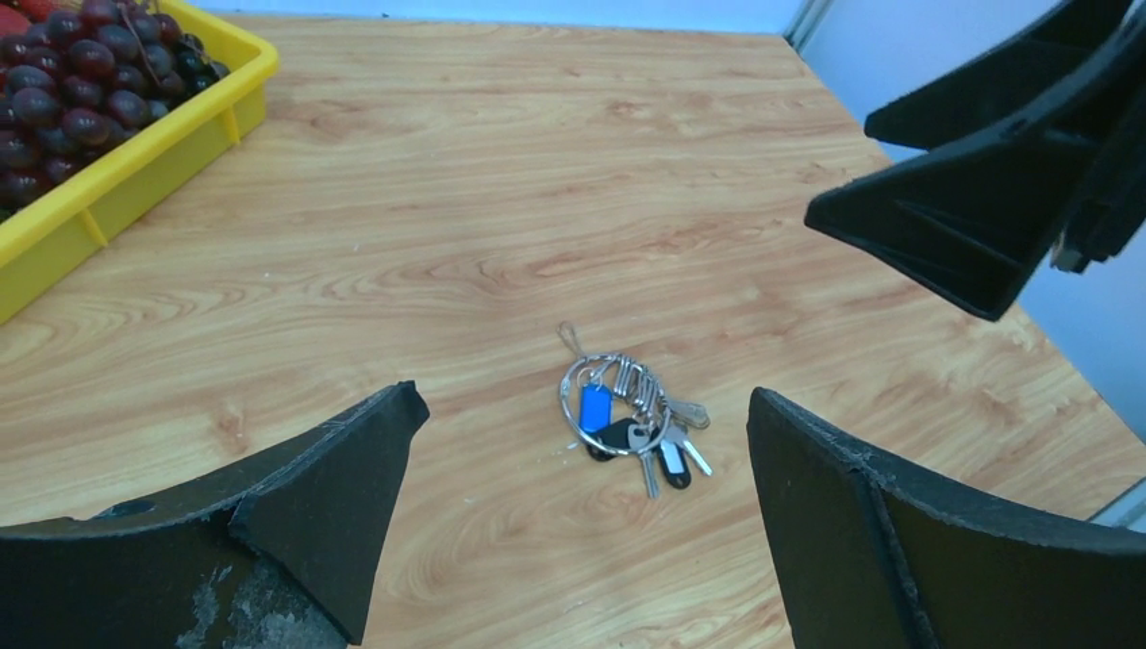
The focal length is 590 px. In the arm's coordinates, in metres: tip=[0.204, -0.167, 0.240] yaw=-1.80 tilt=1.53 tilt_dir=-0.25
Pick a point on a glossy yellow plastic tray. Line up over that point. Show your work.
Glossy yellow plastic tray: at (65, 226)
Where the gripper would land: (467, 594)
Offset right in the image ≈ -0.260 m
Offset up in the image ≈ 0.174 m
Image right, in the arm's axes = (cos(yaw), sin(yaw)) = (cos(-1.80), sin(-1.80)) = (-0.227, -0.974)
Image up, in the arm's axes = (-sin(yaw), cos(yaw)) = (0.974, -0.227)
Move = offset right · image right + offset up · image up = -0.260 · (-0.227, -0.974) + 0.174 · (0.974, -0.227) = (0.228, 0.214) m
New position = tip + move = (0.204, -0.167) + (0.228, 0.214) = (0.432, 0.047) m
Distance to move = √(0.228² + 0.214²) = 0.313 m
Already lined up (within 0.02 m)? 0.313 ≥ 0.02, so no
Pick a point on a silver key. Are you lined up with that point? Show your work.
Silver key: at (679, 433)
Where the gripper would land: (467, 594)
Offset right in the image ≈ 0.141 m
Offset up in the image ≈ 0.118 m
Image right, in the arm's axes = (cos(yaw), sin(yaw)) = (cos(-1.80), sin(-1.80)) = (-0.227, -0.974)
Image up, in the arm's axes = (-sin(yaw), cos(yaw)) = (0.974, -0.227)
Move = offset right · image right + offset up · image up = 0.141 · (-0.227, -0.974) + 0.118 · (0.974, -0.227) = (0.083, -0.164) m
New position = tip + move = (0.204, -0.167) + (0.083, -0.164) = (0.287, -0.331) m
Distance to move = √(0.083² + (-0.164)²) = 0.184 m
Lined up (within 0.02 m)? 0.184 ≥ 0.02, so no
